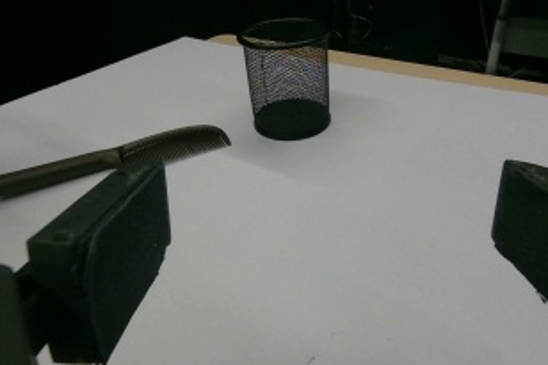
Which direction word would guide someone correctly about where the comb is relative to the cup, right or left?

Left.

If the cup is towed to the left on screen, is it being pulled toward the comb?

Yes.

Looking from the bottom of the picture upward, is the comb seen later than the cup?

No.

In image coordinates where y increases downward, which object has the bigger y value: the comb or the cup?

The comb.

